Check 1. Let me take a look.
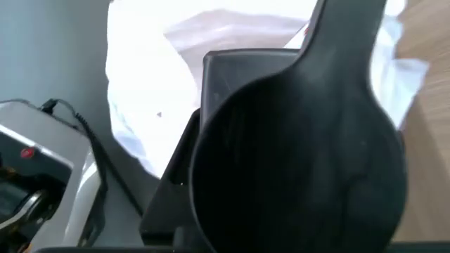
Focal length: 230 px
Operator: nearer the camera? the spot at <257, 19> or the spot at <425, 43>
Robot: spot at <257, 19>
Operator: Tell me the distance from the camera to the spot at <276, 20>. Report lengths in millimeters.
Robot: 262
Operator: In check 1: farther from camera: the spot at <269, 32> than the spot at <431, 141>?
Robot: no
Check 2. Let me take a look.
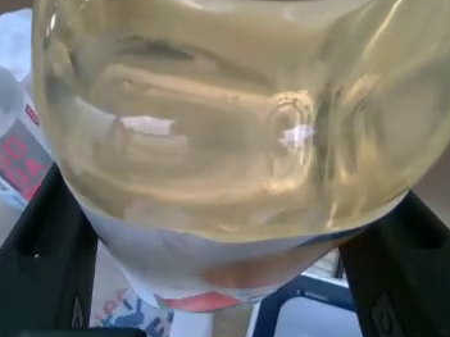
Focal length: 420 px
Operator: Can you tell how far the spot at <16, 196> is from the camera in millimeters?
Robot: 252
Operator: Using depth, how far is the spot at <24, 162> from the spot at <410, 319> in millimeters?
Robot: 217
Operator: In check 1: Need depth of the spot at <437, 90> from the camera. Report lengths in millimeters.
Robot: 383
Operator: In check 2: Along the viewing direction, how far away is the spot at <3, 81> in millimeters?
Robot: 198
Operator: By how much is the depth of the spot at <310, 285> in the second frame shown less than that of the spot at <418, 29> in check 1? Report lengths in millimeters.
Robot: 127
